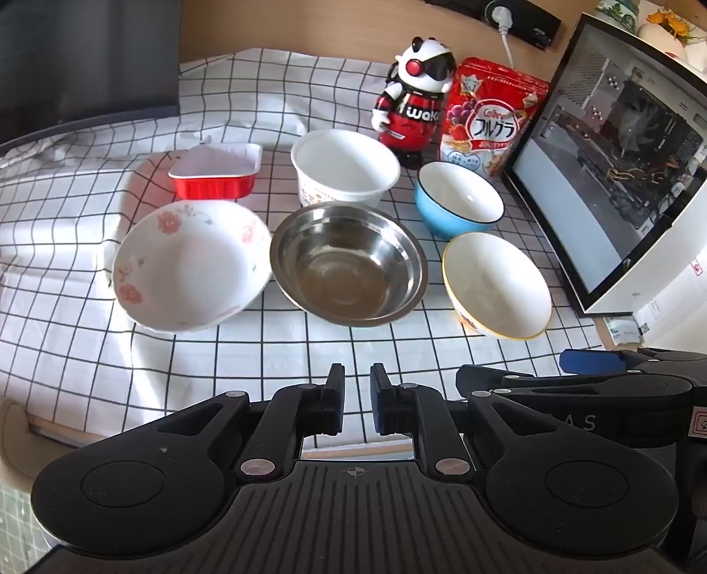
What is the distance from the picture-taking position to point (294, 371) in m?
0.33

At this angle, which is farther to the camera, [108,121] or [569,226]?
[569,226]

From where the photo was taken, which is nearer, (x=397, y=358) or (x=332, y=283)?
(x=397, y=358)

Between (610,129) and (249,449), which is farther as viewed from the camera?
(610,129)

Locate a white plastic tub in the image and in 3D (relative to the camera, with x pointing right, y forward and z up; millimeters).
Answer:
(345, 170), at (-15, 484, 186)

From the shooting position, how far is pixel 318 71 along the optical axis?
497 mm

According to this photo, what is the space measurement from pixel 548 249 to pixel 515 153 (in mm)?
223

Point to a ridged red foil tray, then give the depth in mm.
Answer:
(217, 177), 355 mm

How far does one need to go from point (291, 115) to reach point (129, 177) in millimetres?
287

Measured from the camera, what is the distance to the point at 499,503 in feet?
0.15

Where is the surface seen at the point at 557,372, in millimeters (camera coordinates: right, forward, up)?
(284, 390, -113)

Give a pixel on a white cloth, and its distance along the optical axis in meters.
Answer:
(265, 97), 0.483 meters

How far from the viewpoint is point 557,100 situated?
458mm

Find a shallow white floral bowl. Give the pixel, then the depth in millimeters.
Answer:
[192,265], 362 millimeters

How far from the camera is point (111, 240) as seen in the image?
0.33 meters

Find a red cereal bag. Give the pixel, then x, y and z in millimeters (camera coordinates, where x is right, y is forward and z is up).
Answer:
(493, 117), at (248, 497, 312)

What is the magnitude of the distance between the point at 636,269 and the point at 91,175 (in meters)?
0.82

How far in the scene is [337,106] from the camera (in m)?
0.54

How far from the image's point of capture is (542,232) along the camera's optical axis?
0.54m

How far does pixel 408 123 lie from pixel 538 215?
0.30m

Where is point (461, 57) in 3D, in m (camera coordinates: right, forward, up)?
(0.201, 0.486, 0.443)

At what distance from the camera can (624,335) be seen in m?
0.45

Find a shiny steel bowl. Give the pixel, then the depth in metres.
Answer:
(349, 265), 0.410 metres
